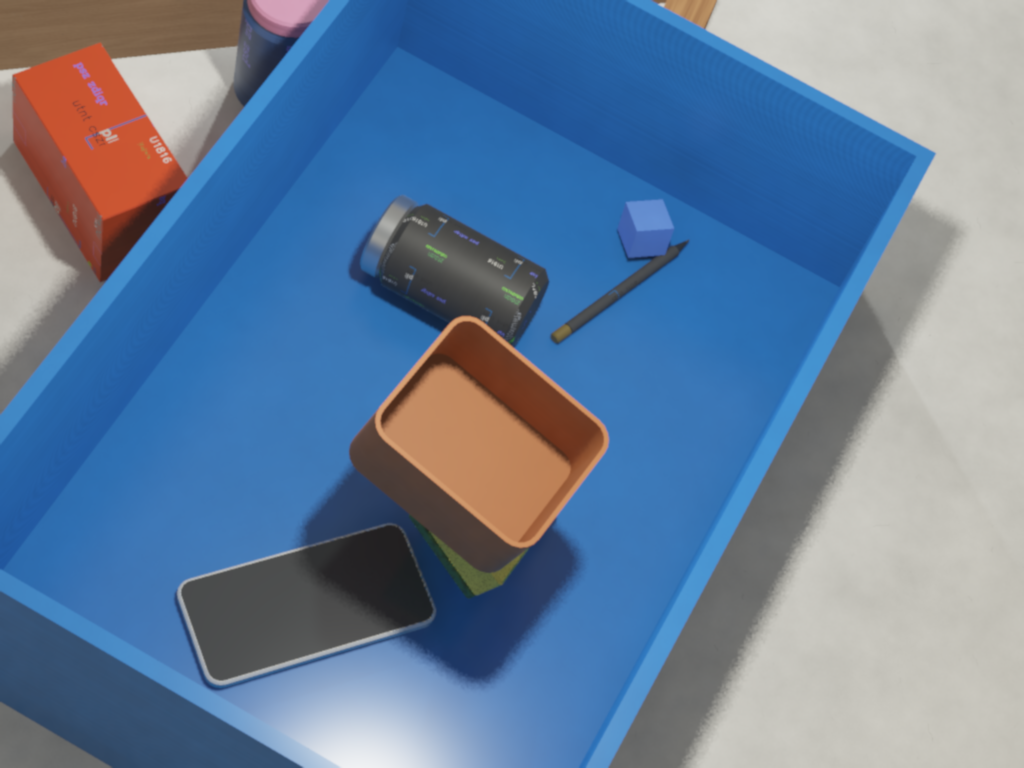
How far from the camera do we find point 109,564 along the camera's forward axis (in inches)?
55.07

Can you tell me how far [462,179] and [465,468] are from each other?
0.308m

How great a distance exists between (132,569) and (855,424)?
523mm

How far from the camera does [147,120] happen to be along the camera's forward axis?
4.864ft

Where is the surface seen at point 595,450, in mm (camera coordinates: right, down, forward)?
(52, 41, 1349)

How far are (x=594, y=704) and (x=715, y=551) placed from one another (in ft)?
0.572

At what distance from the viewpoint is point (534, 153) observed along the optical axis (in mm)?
1624

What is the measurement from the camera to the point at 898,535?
152.2 cm

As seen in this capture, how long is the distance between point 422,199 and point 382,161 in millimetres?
42

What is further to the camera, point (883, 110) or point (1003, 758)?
point (883, 110)

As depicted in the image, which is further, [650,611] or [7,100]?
[7,100]

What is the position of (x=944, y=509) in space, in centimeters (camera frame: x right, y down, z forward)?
(30.5, 8.9, 154.0)

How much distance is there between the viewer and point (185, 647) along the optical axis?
1.380m

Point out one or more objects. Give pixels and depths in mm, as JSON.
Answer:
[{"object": "phone", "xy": [305, 604], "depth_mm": 1401}, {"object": "pen", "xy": [616, 293], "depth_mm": 1565}]

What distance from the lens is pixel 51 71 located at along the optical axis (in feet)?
4.882

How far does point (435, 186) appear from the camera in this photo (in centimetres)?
159.3

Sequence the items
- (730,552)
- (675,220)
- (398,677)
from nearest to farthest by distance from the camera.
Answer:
(398,677)
(730,552)
(675,220)

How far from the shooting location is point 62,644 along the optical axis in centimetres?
121.6
